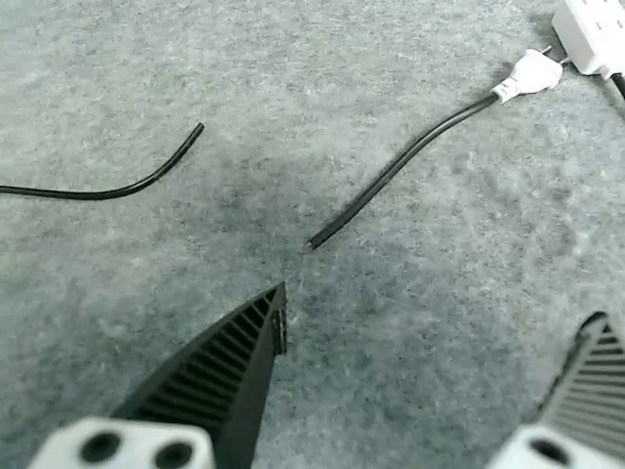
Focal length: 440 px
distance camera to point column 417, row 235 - 20.8 centimeters
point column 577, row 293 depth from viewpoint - 19.0 centimeters
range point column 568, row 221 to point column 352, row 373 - 12.3 centimeters
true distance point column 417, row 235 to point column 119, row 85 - 20.1 centimeters
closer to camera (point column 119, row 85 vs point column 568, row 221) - Point column 568, row 221
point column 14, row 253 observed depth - 21.9 centimeters
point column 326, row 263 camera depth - 20.4 centimeters
